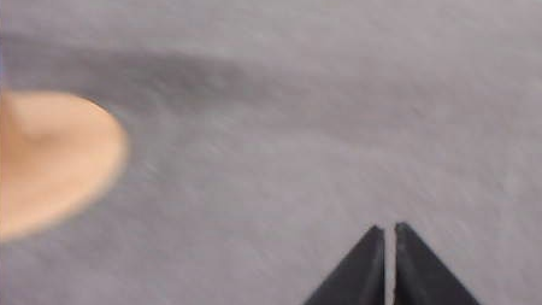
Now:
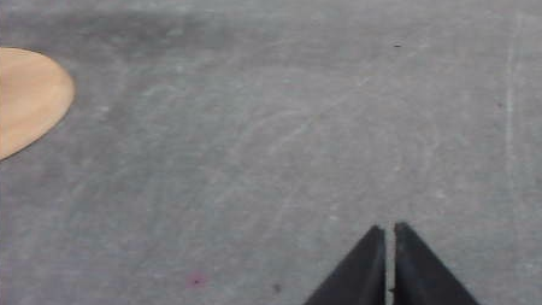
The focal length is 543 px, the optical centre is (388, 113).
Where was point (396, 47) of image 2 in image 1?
[416, 113]
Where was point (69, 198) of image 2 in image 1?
[119, 260]
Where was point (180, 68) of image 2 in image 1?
[218, 123]
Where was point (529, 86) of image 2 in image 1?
[534, 169]
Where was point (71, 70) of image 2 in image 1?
[123, 118]
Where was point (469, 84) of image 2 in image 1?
[478, 163]
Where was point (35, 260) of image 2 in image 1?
out of view
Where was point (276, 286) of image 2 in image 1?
out of view
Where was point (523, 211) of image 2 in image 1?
out of view
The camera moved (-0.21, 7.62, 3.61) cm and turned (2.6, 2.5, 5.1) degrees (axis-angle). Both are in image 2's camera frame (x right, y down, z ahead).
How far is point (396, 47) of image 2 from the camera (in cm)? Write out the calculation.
In image 1: (416, 113)
Lens distortion: small
Without the rotation = (416, 113) rotated by (-2.6, -2.5, -5.1) degrees = (393, 136)
Shift in y = 136 - 47 = 89 px
Pixels from centre = 136 - 113 = 23 px
Depth = (focal length × move down - pixels from centre × move ahead) / shift = (543 × 7.62 - 23 × 3.61) / 89 = (4137.66 - 83.03) / 89 = 4054.63 / 89 = 45.6 cm
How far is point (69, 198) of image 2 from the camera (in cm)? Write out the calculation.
In image 1: (119, 260)
Lens distortion: small
Without the rotation = (119, 260) rotated by (-2.6, -2.5, -5.1) degrees = (101, 316)
Shift in y = 316 - 198 = 118 px
Pixels from centre = 316 - 113 = 203 px
Depth = (focal length × move down - pixels from centre × move ahead) / shift = (543 × 7.62 - 203 × 3.61) / 118 = (4137.66 - 732.83) / 118 = 3404.83 / 118 = 28.9 cm
